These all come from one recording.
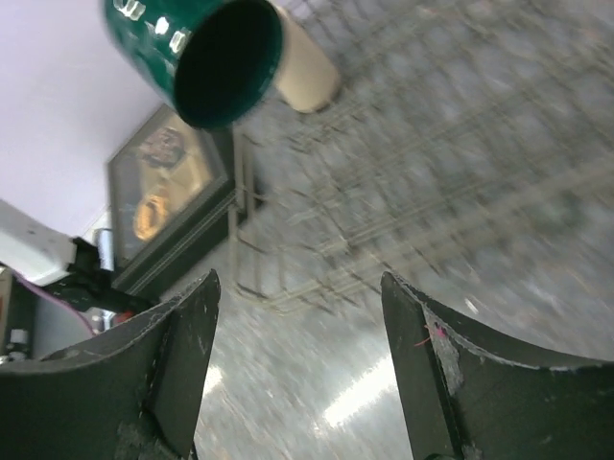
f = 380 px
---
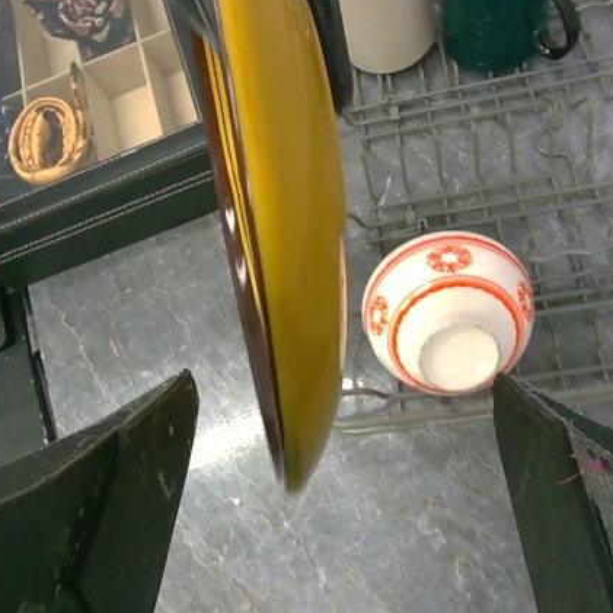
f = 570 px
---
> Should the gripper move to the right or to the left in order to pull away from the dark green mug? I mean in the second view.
Left.
